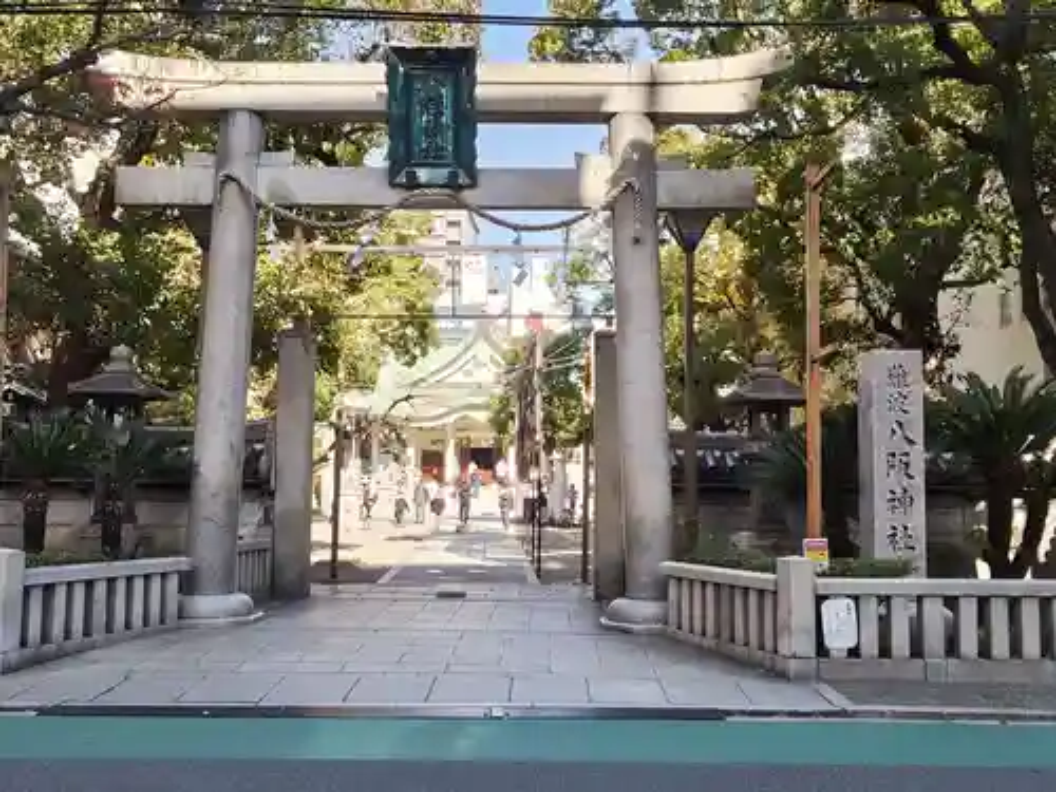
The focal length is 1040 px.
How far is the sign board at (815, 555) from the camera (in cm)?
873.4
